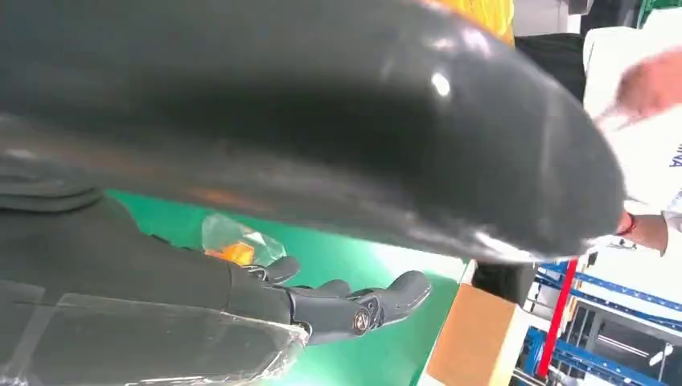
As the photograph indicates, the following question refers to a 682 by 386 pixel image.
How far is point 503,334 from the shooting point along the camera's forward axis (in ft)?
2.317
